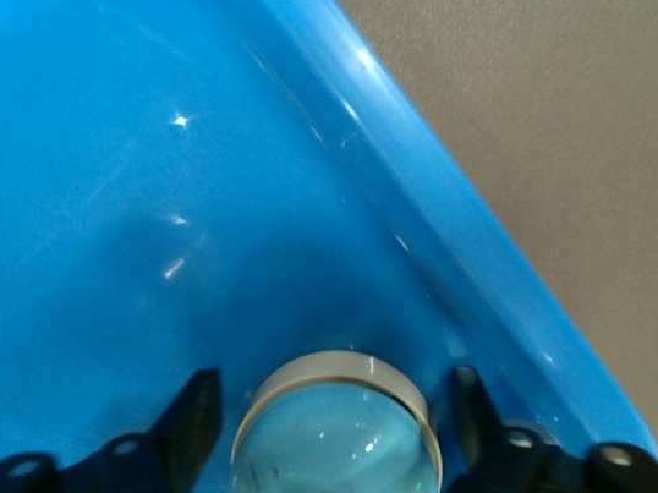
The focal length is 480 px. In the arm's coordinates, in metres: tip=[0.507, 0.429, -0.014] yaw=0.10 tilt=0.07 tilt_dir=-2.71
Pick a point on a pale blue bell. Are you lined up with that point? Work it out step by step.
Pale blue bell: pixel (338, 441)
Going straight down, the gripper lands at: (336, 383)
Error right in the picture: about 0.006 m
Error up in the picture: about 0.007 m (measured in the arm's xy plane; from this camera angle, the point appears below the landing spot)
Picture right, in the arm's axes = (cos(yaw), sin(yaw)) = (cos(0.10), sin(0.10)) = (0.995, 0.100)
Picture up, in the arm's axes = (-sin(yaw), cos(yaw)) = (-0.100, 0.995)
Move = error right * picture right + error up * picture up = 0.006 * (0.995, 0.100) + 0.007 * (-0.100, 0.995) = (0.005, 0.008) m
Target = tip + move = (0.507, 0.429) + (0.005, 0.008) = (0.512, 0.437) m
Length of the move = sqrt(0.005^2 + 0.008^2) = 0.009 m
Lined up (within 0.02 m)? 0.009 < 0.02, so yes
